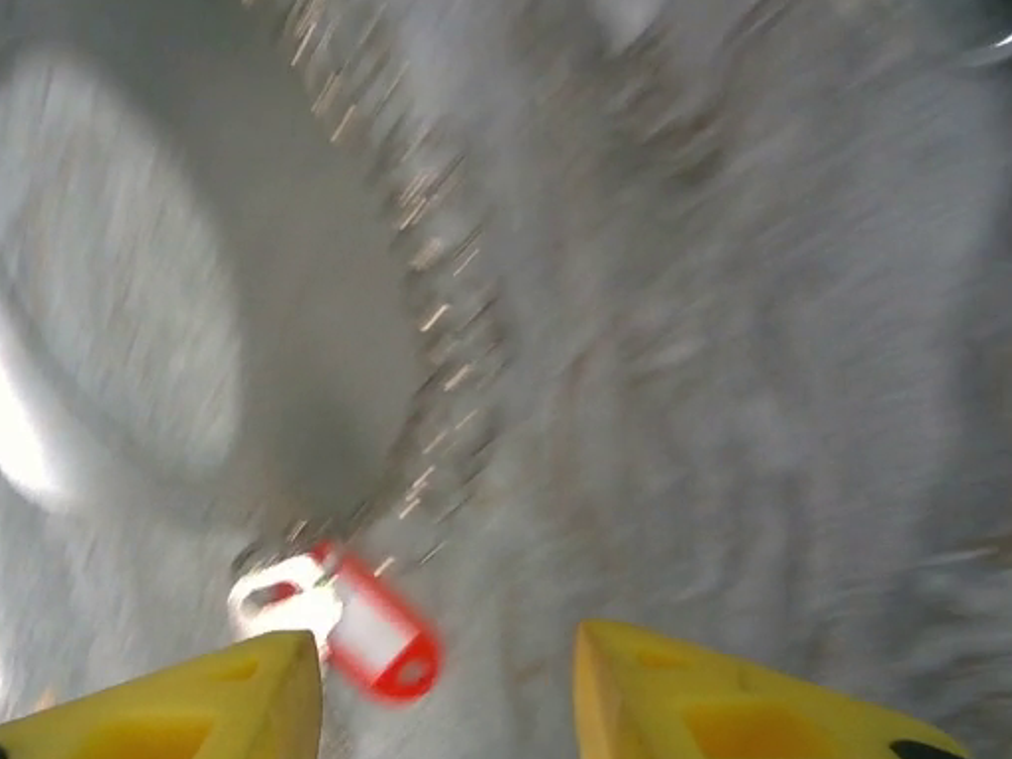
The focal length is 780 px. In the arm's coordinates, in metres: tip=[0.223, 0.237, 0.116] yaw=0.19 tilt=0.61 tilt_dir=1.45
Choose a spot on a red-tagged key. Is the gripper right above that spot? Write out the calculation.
Red-tagged key: at (369, 643)
Where the gripper would land: (361, 566)
Offset right in the picture ≈ 0.002 m
Offset up in the picture ≈ -0.019 m
Picture right, in the arm's axes = (cos(yaw), sin(yaw)) = (cos(0.19), sin(0.19)) = (0.982, 0.189)
Picture up, in the arm's axes = (-sin(yaw), cos(yaw)) = (-0.189, 0.982)
Move = offset right × picture right + offset up × picture up = 0.002 × (0.982, 0.189) + (-0.019) × (-0.189, 0.982) = (0.006, -0.018) m
New position = tip + move = (0.223, 0.237) + (0.006, -0.018) = (0.229, 0.219) m
Distance to move = √(0.006² + (-0.018)²) = 0.019 m
Lined up (within 0.02 m)? 0.019 < 0.02, so yes
